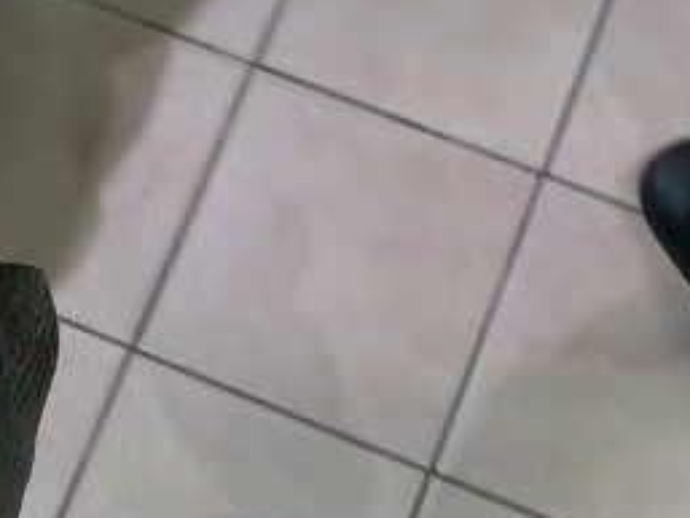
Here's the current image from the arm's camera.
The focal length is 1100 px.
I want to know how far pixel [420, 52] is from the camera. Use millimetres. Roughly 658 mm.
Can you tell how far pixel [379, 430] is from the camera? Use millimetres. Roughly 640 mm.
How far back from the lens is pixel [460, 213]? Use millimetres. Roughly 651 mm.
How far does pixel [95, 264] lie from the point of view of this shot? Use millimetres. Roughly 645 mm.
